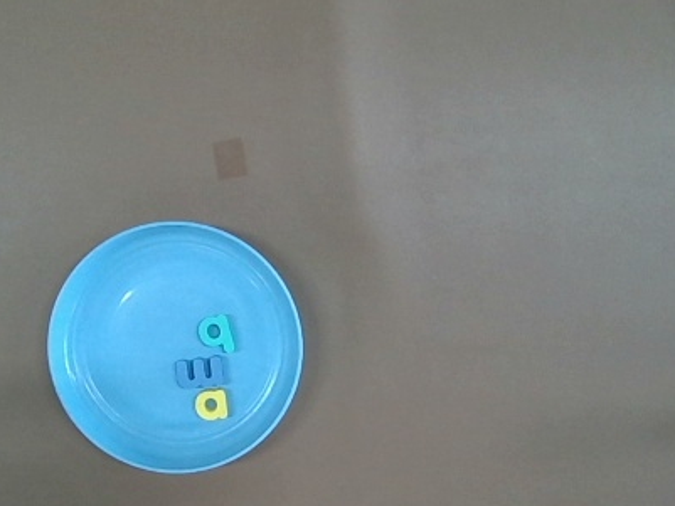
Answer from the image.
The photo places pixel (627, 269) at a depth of 550 millimetres.
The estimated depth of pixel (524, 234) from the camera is 544 millimetres.
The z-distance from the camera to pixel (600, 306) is 548 millimetres.
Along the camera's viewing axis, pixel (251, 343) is 519 millimetres out.
